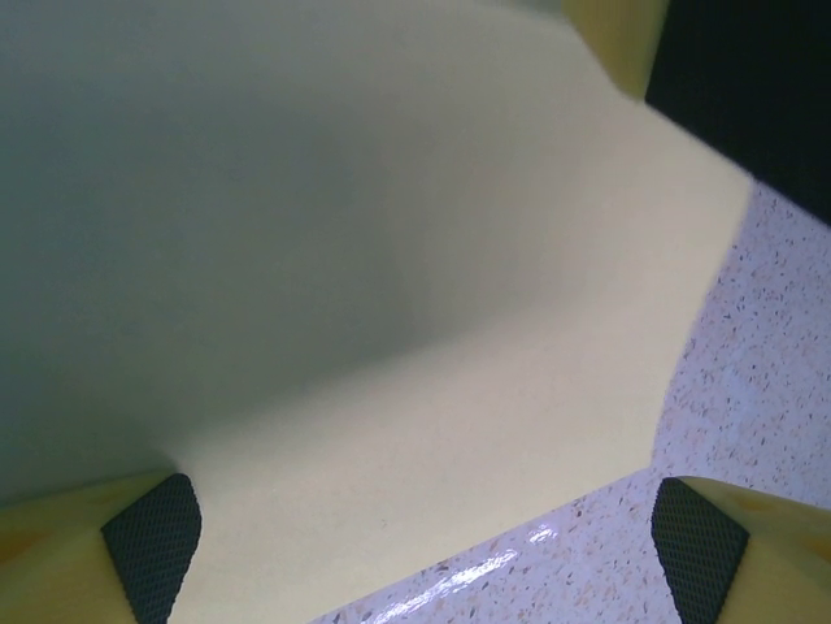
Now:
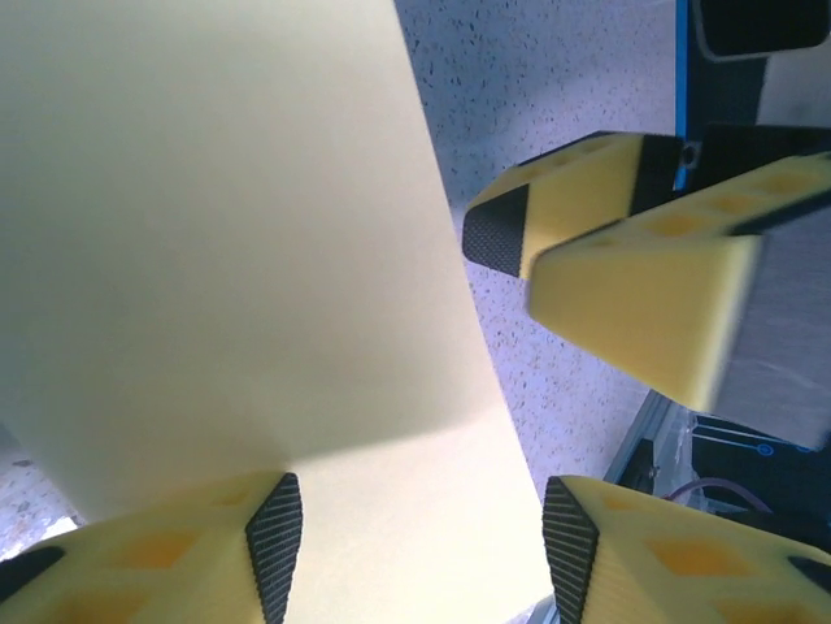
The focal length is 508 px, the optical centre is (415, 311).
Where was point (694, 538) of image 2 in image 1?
on the gripper
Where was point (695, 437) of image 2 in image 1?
out of view
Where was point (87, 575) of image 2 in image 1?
on the gripper
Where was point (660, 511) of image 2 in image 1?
on the gripper
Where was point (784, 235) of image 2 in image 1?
out of view
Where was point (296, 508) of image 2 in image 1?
on the gripper
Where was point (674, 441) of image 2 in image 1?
out of view
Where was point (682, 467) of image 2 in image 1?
out of view
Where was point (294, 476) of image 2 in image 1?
on the gripper
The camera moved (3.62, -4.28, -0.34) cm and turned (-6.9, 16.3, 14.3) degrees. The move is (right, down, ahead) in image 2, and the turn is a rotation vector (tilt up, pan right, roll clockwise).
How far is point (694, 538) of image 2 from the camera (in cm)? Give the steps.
In image 1: it moves with the camera, so can't triangulate
Estimated depth ≈ 6.7 cm
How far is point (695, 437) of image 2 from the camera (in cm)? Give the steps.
In image 1: out of view, so can't triangulate
Estimated depth ≈ 69.6 cm
